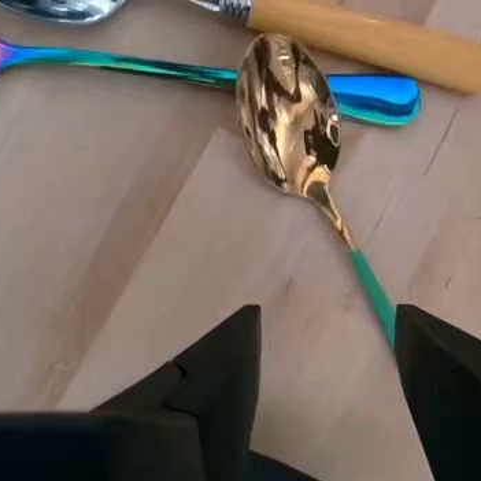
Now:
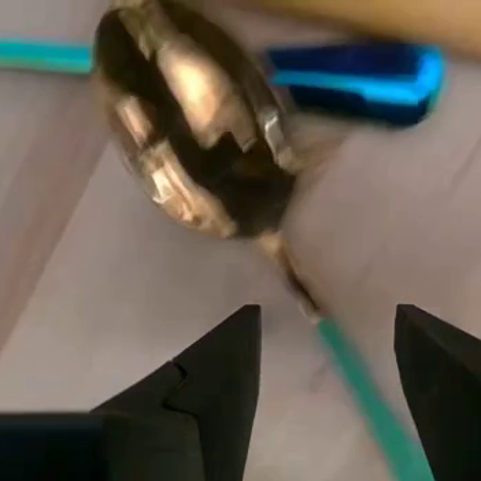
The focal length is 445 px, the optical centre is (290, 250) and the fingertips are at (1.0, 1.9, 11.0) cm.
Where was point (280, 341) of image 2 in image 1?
[324, 271]
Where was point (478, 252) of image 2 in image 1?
[445, 209]
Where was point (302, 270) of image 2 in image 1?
[341, 218]
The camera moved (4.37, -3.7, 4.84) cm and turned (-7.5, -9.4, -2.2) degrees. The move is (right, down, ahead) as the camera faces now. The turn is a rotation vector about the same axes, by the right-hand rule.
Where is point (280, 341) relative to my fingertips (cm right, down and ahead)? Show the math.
Match in image 1: (324, 271)
Lens distortion: small
Without the rotation = (324, 271) rotated by (7.5, 9.4, 2.2) degrees = (400, 215)
Parallax in y = 215 - 341 = -126 px
Pixels from centre = 215 - 250 = -35 px
Depth = (focal length * move down - pixels from centre * move ahead) / parallax = (445 * (-3.7) - (-35) * 4.84) / (-126) = (-1646.5 - (-169.4)) / (-126) = -1477.1 / (-126) = 11.7 cm
Right of the camera = (x - centre x) * depth / focal length = (280 - 290) * 11.7 / 445 = -0.3 cm
Down from the camera = (y - centre y) * depth / focal length = (341 - 250) * 11.7 / 445 = 2.4 cm
Offset = (right, down, depth) - fingertips = (-0.3, 2.4, 11.7) - (1.0, 1.9, 11.0) = (-1.3, 0.5, 0.7) cm
If I closed now, would that point be between the fingertips? maybe
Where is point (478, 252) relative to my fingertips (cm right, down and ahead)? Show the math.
Match in image 1: (445, 209)
Lens distortion: small
Without the rotation = (445, 209) rotated by (7.5, 9.4, 2.2) degrees = (540, 152)
Parallax in y = 152 - 252 = -100 px
Pixels from centre = 152 - 250 = -98 px
Depth = (focal length * move down - pixels from centre * move ahead) / parallax = (445 * (-3.7) - (-98) * 4.84) / (-100) = (-1646.5 - (-474.32)) / (-100) = -1172.18 / (-100) = 11.7 cm
Right of the camera = (x - centre x) * depth / focal length = (478 - 290) * 11.7 / 445 = 4.9 cm
Down from the camera = (y - centre y) * depth / focal length = (252 - 250) * 11.7 / 445 = 0.1 cm
Offset = (right, down, depth) - fingertips = (4.9, 0.1, 11.7) - (1.0, 1.9, 11.0) = (3.9, -1.8, 0.7) cm
If I closed now, would that point be between the fingertips? maybe
